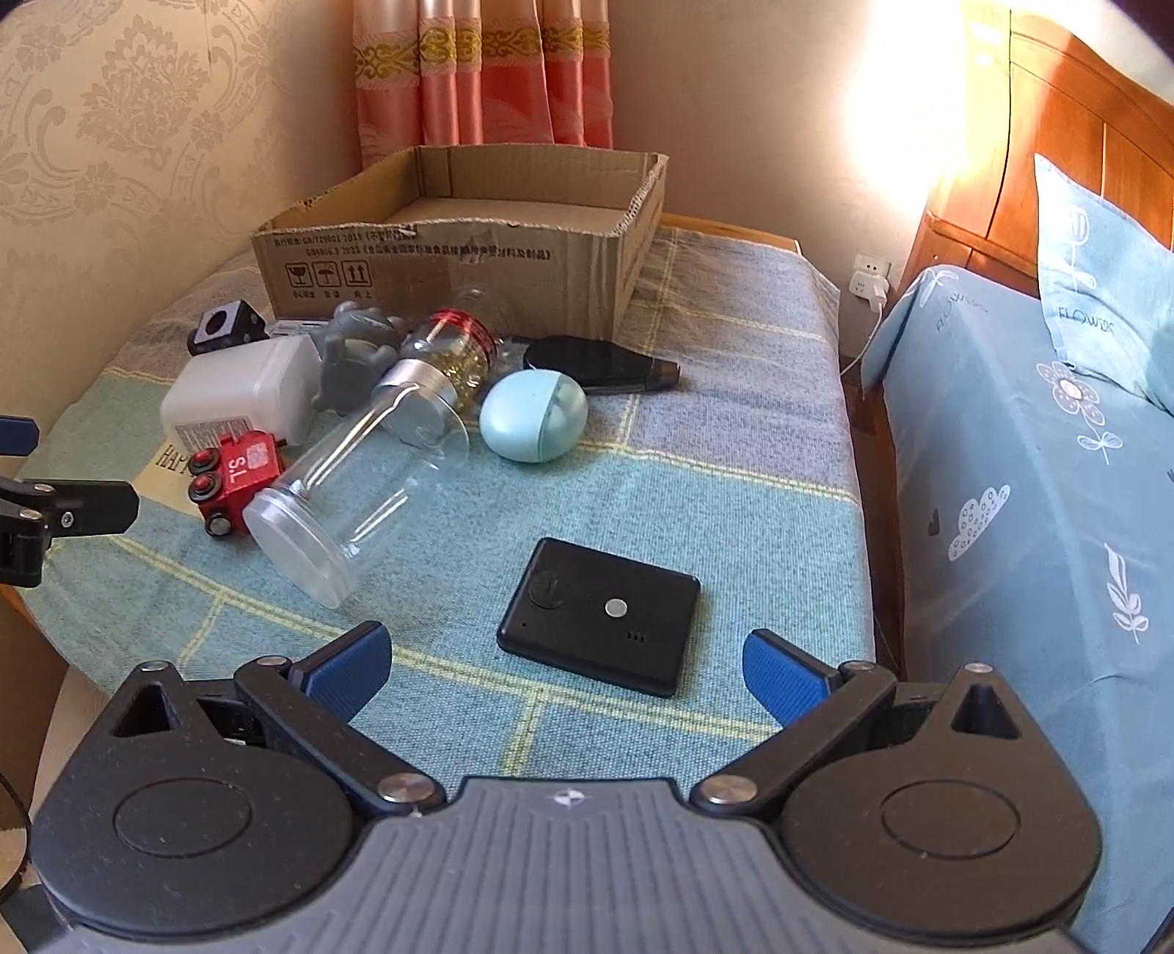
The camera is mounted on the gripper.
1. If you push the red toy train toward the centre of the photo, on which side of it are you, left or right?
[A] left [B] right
A
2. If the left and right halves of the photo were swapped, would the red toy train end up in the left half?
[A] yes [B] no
B
